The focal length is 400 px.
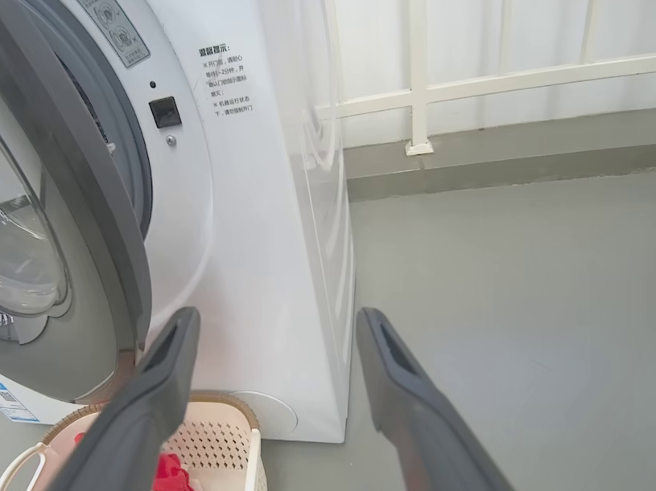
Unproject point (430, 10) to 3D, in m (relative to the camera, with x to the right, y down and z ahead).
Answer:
(0.235, -0.554, 0.974)

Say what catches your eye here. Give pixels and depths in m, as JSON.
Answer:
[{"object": "white railing", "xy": [418, 63], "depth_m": 0.942}, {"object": "small blue label", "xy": [4, 395], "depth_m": 0.523}]

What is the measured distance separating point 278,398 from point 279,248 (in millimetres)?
210

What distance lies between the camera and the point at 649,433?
1.593 feet

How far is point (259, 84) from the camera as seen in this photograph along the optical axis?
0.26m

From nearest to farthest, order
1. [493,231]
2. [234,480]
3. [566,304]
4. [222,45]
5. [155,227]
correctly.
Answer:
[222,45], [155,227], [234,480], [566,304], [493,231]

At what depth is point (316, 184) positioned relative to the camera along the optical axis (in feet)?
1.23

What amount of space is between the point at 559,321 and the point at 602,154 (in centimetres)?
58.2

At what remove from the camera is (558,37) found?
3.301ft

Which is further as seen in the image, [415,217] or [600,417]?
[415,217]

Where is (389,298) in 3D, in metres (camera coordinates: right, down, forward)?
(0.111, 0.100, 0.757)

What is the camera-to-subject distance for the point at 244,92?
26.5 centimetres

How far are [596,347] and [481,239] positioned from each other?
331 mm

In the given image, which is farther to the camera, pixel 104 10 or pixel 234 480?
pixel 234 480

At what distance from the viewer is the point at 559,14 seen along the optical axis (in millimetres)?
980

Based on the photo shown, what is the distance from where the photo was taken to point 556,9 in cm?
97.5

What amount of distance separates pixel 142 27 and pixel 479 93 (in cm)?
94.6

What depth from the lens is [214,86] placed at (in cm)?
26.2
